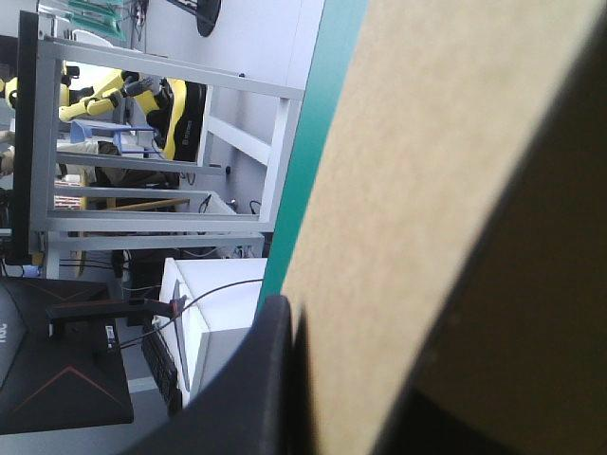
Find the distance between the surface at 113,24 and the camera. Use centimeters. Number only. 329
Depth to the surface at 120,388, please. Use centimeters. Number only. 130
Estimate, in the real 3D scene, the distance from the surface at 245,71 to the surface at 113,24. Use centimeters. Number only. 134
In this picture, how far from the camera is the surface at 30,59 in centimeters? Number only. 135
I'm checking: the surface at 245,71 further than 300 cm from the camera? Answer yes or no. No.
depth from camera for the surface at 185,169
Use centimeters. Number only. 294
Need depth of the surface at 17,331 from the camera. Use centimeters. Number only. 137
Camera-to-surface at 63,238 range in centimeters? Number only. 174
